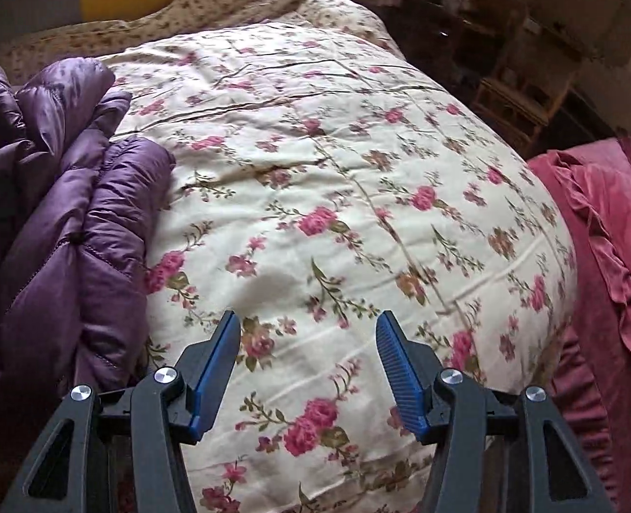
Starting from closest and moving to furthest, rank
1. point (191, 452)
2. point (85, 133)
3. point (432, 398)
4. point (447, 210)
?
point (432, 398) < point (191, 452) < point (85, 133) < point (447, 210)

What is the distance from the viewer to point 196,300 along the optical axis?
6.13 inches

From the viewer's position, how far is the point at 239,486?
0.110m

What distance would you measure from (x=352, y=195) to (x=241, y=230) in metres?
0.084

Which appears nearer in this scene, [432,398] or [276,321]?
[432,398]

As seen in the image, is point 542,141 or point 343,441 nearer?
point 343,441

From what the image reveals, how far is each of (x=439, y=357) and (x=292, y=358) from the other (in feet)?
0.276

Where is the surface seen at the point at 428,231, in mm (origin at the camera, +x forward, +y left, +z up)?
(206, -82, 18)

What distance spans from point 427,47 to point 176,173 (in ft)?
5.154

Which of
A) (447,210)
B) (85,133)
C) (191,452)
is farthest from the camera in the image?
(447,210)

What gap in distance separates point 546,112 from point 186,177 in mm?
1611

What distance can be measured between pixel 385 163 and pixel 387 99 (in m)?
0.128

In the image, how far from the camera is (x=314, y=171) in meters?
0.227

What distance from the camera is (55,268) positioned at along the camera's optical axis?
9.2 cm

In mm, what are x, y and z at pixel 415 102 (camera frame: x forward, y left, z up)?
(322, -125, 187)

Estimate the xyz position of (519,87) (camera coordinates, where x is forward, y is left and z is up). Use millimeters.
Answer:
(1133, -1095, 876)

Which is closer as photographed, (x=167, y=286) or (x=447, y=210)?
(x=167, y=286)

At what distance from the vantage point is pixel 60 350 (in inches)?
3.13

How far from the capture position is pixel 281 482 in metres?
0.116

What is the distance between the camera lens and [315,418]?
5.27 inches

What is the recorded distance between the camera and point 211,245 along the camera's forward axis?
0.177 m

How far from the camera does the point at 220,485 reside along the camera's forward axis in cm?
10.7

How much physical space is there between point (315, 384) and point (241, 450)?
5.1 centimetres
